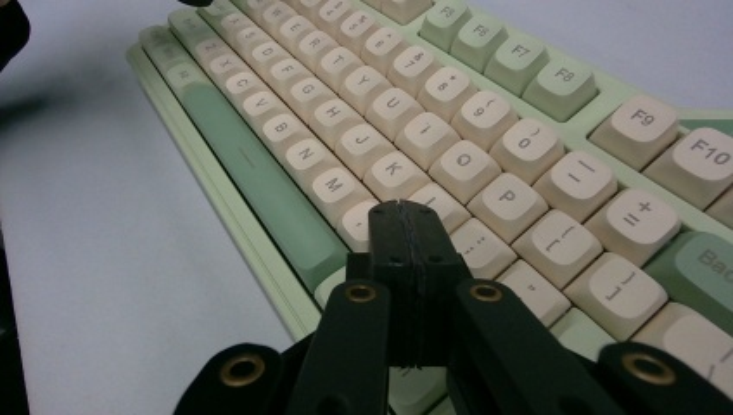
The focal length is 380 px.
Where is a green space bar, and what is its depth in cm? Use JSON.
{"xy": [303, 237], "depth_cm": 12.4}
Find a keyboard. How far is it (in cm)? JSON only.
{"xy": [339, 106], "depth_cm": 14.9}
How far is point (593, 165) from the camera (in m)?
0.111
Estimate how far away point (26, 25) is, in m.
0.212
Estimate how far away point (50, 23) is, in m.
0.297
